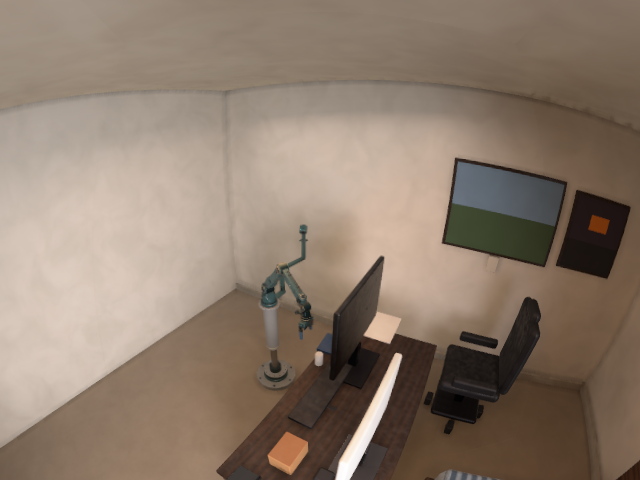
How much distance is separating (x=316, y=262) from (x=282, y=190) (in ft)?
2.903

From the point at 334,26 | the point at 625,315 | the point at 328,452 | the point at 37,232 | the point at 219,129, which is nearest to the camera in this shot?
the point at 334,26

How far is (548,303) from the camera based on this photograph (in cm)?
210.2

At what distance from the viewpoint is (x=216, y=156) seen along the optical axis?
3.224 meters

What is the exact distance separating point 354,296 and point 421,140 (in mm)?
1549

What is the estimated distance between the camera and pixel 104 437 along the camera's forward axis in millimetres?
1625

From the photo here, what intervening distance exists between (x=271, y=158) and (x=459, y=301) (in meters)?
2.460

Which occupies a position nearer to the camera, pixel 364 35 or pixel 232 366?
pixel 364 35

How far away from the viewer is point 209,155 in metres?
3.123

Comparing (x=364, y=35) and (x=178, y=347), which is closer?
(x=364, y=35)

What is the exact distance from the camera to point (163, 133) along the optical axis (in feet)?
8.188

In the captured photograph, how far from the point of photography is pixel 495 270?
2275mm

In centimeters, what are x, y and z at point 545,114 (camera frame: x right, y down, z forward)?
(178.8, -99.5, 166.1)

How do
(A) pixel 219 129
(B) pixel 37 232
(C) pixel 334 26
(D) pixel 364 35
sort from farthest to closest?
(A) pixel 219 129 → (B) pixel 37 232 → (D) pixel 364 35 → (C) pixel 334 26

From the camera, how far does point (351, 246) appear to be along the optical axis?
9.705ft

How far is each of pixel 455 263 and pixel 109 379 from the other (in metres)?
3.684

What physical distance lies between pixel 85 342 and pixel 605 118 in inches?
197.83

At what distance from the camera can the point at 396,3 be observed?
669mm

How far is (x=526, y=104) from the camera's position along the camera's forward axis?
171.8 cm

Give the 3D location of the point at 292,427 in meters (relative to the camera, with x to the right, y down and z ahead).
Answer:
(-0.157, 1.069, 1.414)

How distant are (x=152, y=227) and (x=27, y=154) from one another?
1501 mm

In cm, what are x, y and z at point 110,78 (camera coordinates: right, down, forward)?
(-140.6, -108.4, 137.7)
